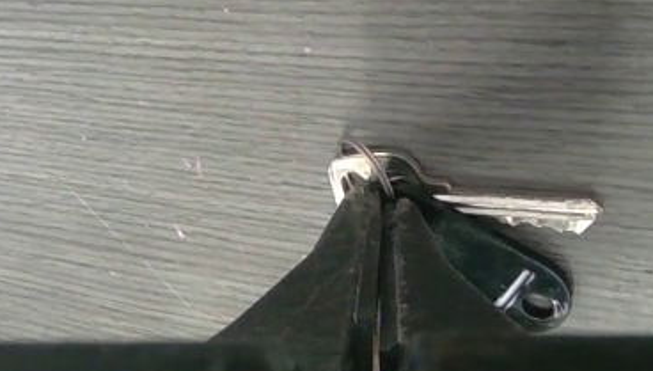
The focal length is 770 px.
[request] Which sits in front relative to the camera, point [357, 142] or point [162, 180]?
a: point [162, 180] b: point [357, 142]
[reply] b
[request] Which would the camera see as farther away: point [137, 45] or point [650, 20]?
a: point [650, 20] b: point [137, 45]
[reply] b
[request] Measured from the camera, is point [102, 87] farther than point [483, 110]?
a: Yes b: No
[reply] a
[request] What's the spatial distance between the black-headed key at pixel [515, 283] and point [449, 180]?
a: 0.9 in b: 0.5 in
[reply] a
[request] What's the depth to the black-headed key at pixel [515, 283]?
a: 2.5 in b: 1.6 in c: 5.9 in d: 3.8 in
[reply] c
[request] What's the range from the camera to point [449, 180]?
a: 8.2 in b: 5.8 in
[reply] b
